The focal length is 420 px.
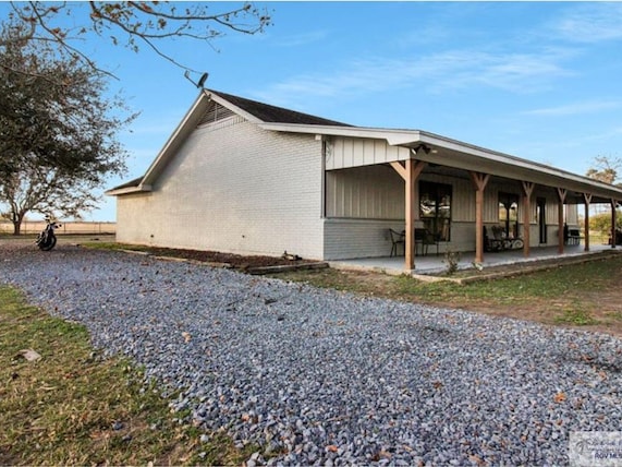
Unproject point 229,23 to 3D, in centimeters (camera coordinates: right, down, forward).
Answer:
(-98, -252, 507)

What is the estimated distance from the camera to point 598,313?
5291mm

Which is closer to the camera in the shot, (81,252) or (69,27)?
(69,27)

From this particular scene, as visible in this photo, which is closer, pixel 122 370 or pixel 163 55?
pixel 122 370

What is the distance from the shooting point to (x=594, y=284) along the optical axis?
8010mm

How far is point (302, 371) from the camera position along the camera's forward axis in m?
2.99

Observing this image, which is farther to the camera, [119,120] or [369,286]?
[119,120]

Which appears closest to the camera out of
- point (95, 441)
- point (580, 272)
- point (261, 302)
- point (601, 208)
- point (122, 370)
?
point (95, 441)

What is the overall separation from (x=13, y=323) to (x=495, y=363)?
472 centimetres

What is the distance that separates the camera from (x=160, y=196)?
16.7m

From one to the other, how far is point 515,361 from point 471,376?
1.88 feet

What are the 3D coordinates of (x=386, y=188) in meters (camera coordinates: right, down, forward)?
(2.09, -1.26, 11.87)

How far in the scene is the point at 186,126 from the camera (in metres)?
14.6

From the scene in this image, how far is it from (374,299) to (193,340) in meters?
2.93

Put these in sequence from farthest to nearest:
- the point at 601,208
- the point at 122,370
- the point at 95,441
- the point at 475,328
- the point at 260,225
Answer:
the point at 601,208 → the point at 260,225 → the point at 475,328 → the point at 122,370 → the point at 95,441

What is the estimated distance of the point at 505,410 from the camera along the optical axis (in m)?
2.43

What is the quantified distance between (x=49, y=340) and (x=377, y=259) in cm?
834

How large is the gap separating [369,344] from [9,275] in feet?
25.1

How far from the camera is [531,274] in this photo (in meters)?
9.24

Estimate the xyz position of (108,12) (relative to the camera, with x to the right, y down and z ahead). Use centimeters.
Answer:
(-233, -254, 482)

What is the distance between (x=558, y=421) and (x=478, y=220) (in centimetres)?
793

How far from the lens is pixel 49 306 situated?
5.28 metres

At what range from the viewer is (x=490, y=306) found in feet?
18.7
